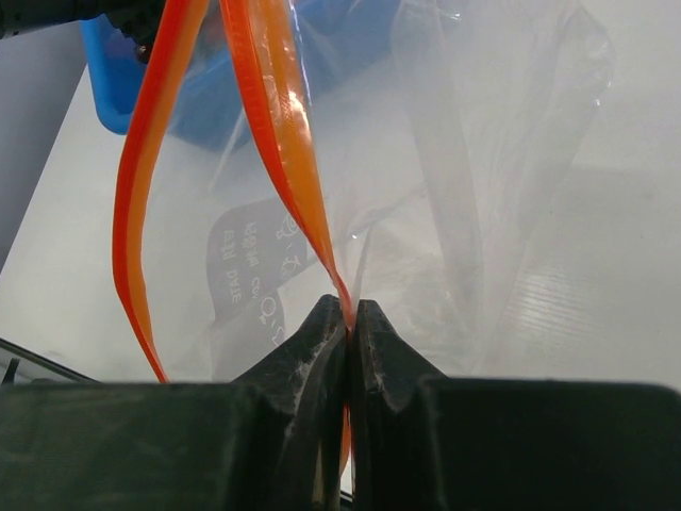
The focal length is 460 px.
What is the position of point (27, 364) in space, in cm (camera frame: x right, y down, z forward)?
(-35.8, 12.5, 53.3)

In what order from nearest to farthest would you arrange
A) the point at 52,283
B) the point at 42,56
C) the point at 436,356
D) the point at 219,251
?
the point at 436,356 → the point at 219,251 → the point at 52,283 → the point at 42,56

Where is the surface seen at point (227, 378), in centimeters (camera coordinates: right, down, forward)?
(-10.6, 11.5, 43.5)

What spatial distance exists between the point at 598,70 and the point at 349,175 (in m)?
0.228

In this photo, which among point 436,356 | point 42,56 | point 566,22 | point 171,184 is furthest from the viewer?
point 42,56

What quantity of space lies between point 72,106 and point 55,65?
63 mm

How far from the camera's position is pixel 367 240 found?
40.7 cm

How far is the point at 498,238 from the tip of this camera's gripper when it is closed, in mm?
256

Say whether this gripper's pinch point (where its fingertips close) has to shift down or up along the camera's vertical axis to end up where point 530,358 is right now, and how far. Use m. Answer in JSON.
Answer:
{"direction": "down", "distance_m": 0.060}

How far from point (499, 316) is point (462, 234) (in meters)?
0.074

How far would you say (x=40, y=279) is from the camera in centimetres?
57.1

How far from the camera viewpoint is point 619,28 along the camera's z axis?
37.4 centimetres

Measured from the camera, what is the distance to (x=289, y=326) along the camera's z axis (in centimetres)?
42.3

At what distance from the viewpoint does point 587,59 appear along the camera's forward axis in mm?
378

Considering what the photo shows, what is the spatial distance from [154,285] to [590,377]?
419 millimetres

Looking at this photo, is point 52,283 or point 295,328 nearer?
point 295,328

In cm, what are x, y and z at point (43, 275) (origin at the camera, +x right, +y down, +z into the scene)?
(-36.4, 2.4, 57.0)

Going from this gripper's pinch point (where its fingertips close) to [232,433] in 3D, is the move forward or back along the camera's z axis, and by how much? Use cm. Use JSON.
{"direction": "back", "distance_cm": 11.2}

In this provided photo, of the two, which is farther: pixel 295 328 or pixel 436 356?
pixel 295 328

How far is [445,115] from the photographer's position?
1.345ft

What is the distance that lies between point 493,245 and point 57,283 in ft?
1.641

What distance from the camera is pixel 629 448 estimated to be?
0.101 ft

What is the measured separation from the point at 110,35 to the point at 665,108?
19.90 inches

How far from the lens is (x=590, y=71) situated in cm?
37.5

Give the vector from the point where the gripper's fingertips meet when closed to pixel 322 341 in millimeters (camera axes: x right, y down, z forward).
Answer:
(-7, 2, -43)

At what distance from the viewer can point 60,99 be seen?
65.0 centimetres

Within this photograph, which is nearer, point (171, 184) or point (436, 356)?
point (436, 356)
